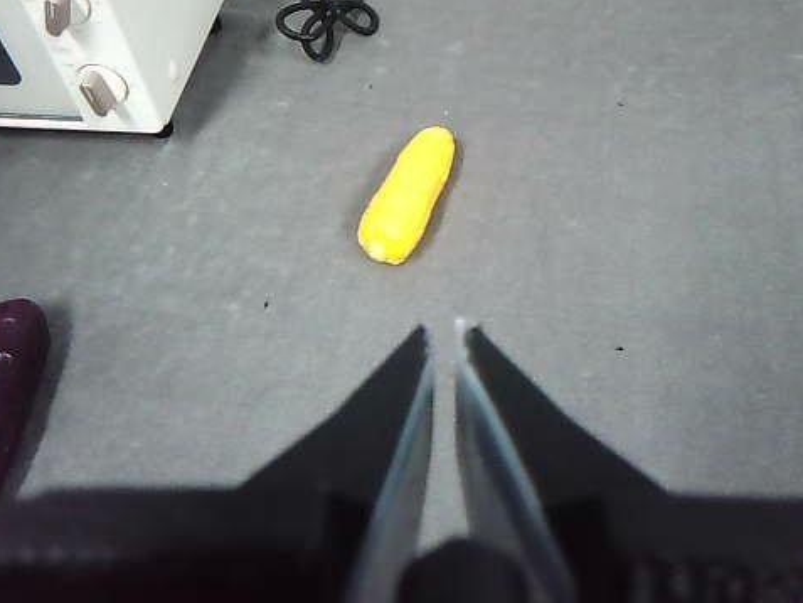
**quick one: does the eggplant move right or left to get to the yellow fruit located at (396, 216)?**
Right

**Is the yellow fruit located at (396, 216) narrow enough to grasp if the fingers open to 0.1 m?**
Yes

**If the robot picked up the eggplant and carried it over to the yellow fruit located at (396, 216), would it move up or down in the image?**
Up

